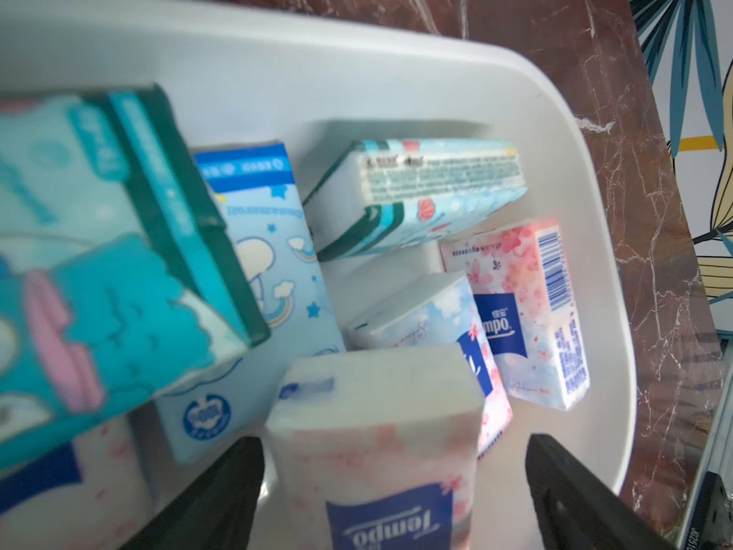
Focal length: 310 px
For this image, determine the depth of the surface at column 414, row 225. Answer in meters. 0.096 m
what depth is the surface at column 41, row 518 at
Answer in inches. 2.7 in
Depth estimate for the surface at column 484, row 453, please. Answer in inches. 5.0 in
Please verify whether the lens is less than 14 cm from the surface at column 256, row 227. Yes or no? yes
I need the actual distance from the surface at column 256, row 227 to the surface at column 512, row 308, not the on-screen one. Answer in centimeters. 10.2 cm
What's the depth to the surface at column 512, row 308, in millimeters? 124 mm
